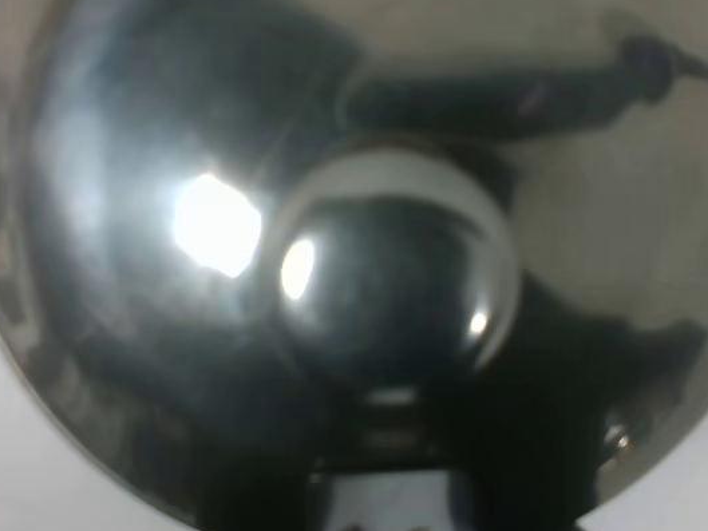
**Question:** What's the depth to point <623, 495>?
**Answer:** Approx. 172 mm.

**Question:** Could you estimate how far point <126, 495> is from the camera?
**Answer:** Approx. 179 mm.

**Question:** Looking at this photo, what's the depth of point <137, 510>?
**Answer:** Approx. 180 mm.

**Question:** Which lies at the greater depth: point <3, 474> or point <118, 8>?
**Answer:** Point <3, 474>.

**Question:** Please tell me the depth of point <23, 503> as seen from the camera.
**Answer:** Approx. 182 mm.

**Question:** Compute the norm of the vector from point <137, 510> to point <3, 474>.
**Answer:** Approx. 31 mm.

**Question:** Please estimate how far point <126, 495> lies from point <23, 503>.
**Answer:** Approx. 24 mm.

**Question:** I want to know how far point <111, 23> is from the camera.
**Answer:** Approx. 156 mm.

